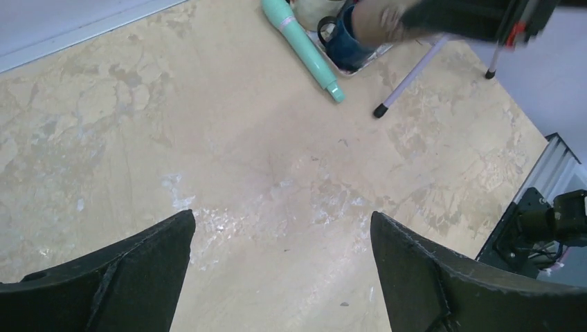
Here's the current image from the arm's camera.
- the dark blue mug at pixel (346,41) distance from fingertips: 446 mm
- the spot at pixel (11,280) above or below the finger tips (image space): below
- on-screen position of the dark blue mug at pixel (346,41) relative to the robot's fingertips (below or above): above
